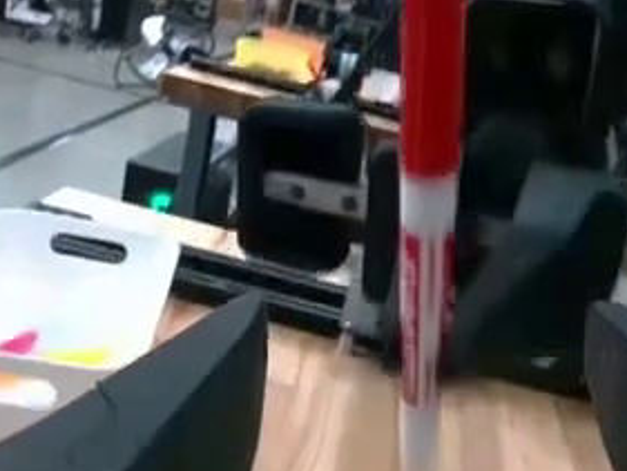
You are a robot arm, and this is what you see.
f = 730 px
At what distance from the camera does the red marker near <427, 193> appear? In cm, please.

13.8 cm

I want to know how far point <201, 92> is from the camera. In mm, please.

1683 mm

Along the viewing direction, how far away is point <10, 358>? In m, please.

0.391 m

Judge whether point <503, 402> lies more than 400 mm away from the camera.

yes

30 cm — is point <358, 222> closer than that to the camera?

yes

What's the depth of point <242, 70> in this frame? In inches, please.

73.0 in

